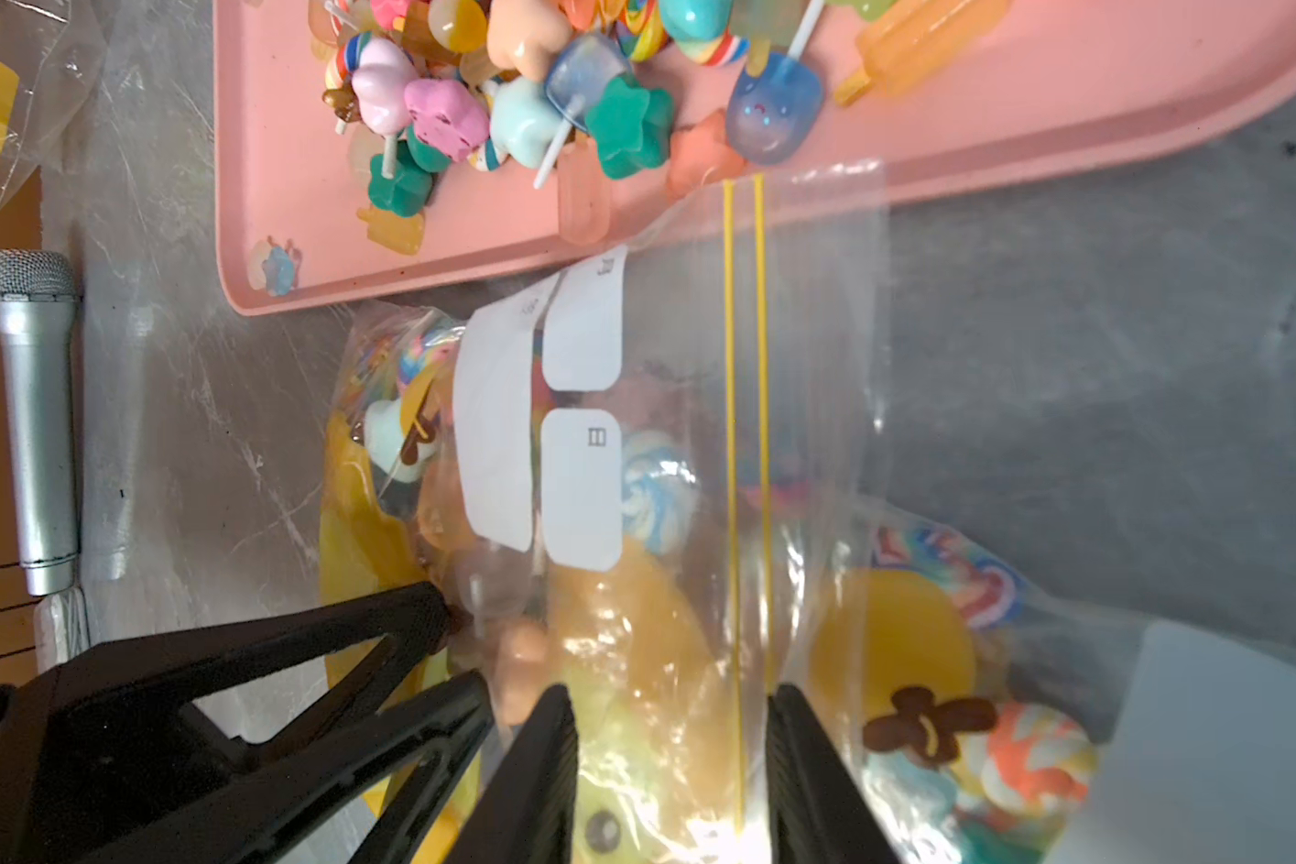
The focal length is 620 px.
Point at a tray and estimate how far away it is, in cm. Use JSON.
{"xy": [1119, 70], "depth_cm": 11.0}
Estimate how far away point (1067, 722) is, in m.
0.096
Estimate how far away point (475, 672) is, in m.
0.156
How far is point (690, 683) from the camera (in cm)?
12.1
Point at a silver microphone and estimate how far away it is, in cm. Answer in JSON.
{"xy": [32, 287], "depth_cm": 43.1}
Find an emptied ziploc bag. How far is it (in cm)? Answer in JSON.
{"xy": [606, 455], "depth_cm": 12.6}
